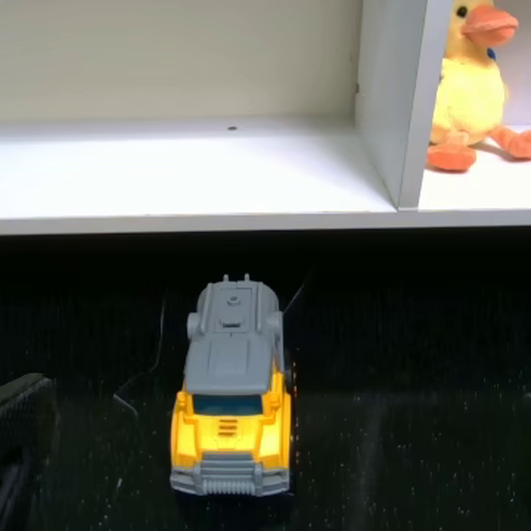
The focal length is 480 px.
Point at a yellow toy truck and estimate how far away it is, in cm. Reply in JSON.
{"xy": [232, 415], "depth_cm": 21.6}
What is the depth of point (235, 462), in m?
0.211
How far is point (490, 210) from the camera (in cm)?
29.4
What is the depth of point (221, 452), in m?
0.212
